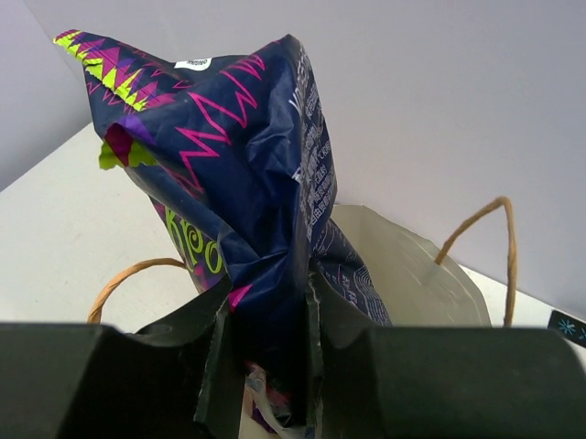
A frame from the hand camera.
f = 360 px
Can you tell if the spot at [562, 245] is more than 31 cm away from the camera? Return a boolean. true
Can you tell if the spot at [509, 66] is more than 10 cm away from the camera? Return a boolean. true
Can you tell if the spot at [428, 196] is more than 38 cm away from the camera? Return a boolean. true
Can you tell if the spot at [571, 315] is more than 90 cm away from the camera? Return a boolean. false
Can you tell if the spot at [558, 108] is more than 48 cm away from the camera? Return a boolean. false
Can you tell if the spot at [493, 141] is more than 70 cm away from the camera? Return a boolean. false
